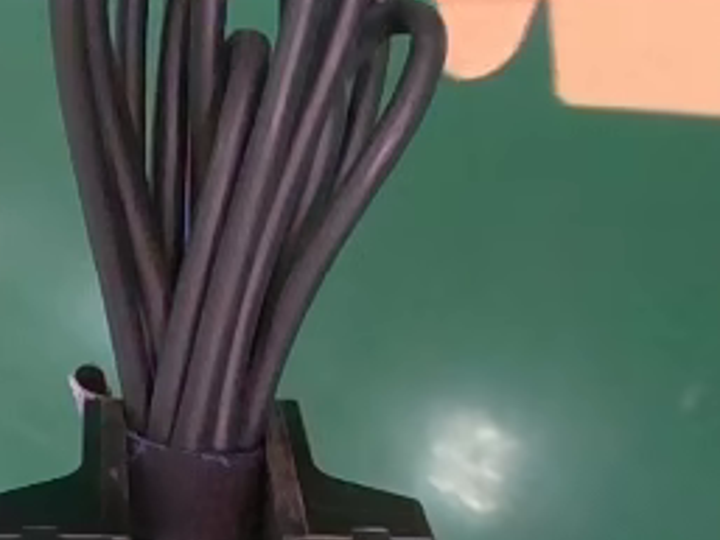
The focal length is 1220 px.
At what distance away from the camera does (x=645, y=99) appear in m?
0.505

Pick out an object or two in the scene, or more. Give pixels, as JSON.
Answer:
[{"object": "data cable", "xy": [219, 127]}]

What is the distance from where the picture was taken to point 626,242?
1.719 ft

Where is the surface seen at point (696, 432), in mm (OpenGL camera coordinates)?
(130, -66, -509)

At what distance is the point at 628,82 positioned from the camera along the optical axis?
1.662ft

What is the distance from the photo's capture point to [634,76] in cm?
50.4

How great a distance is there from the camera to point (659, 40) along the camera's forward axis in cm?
49.8

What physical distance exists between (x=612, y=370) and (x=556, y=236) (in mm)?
61

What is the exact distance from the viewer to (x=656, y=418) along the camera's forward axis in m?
0.519

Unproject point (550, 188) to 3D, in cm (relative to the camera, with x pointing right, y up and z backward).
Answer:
(7.6, 3.2, -54.3)

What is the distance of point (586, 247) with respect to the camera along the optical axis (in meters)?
0.536

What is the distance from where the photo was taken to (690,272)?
20.01 inches
